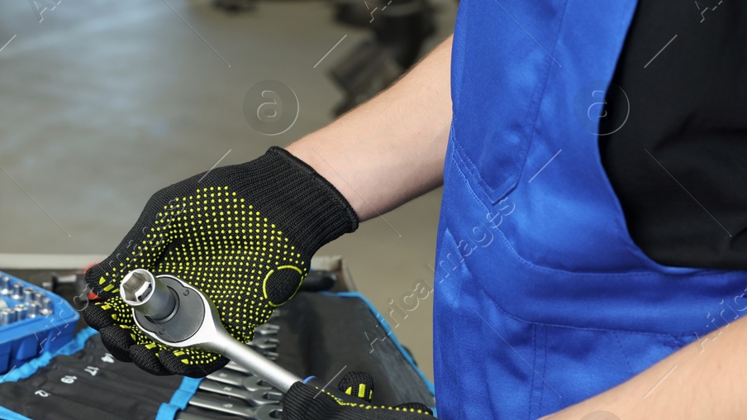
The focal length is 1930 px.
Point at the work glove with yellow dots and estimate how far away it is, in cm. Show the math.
Position in the image: (221, 253)
Endpoints: (99, 330), (327, 182)
Size in the image = √((327 - 99)² + (330 - 182)²) = 272 px
True size ≈ 19.3 cm
Distance = focal length · true size / size in the image = 1930 · 19.3 / 272 = 136.9 cm
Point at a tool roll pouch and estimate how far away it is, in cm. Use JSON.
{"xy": [154, 403], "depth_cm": 142.5}
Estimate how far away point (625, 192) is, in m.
1.098
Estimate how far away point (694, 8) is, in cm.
106.1
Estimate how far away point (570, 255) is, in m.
1.109
